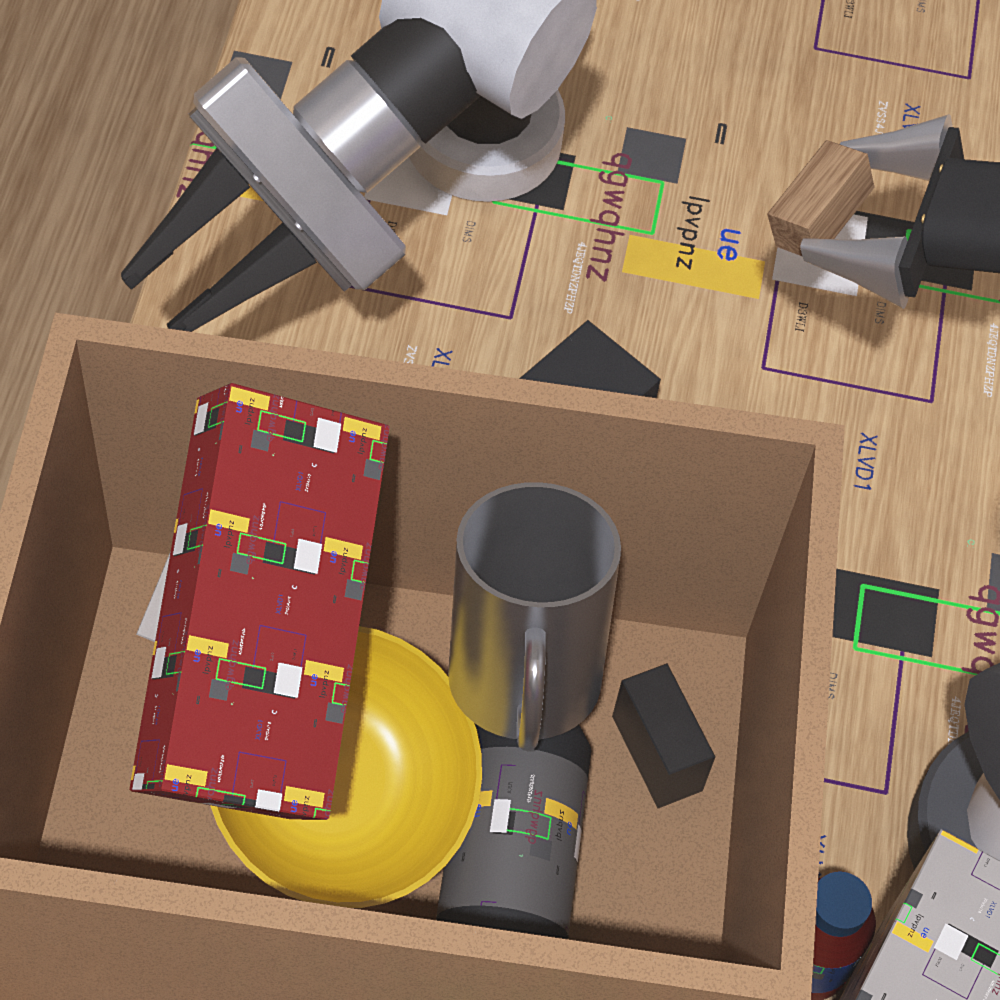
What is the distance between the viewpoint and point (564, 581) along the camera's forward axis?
3.803ft

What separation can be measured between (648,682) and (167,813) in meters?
0.273

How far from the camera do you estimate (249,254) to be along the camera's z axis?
1214mm

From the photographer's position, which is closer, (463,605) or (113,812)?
(463,605)

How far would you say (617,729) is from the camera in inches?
50.34

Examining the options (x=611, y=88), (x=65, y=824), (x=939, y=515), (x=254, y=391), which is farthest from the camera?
(x=611, y=88)

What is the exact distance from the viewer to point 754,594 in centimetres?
126.6

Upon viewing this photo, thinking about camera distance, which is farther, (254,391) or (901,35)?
(901,35)

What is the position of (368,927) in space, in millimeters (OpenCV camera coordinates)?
(-57, 187, 986)

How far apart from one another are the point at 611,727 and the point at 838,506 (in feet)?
0.773

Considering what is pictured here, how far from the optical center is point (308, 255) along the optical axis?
47.15 inches

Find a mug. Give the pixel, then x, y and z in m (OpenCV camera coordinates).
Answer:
(529, 637), at (0.014, 0.065, 1.068)

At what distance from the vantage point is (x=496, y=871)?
112.7 centimetres

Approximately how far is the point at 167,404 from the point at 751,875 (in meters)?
0.383

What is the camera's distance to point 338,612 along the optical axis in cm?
105.9

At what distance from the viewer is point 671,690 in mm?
1237

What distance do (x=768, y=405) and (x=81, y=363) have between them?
0.454 metres

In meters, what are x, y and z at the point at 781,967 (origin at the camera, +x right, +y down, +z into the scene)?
(0.123, 0.205, 0.990)

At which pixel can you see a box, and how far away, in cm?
(663,735), 122.4 cm
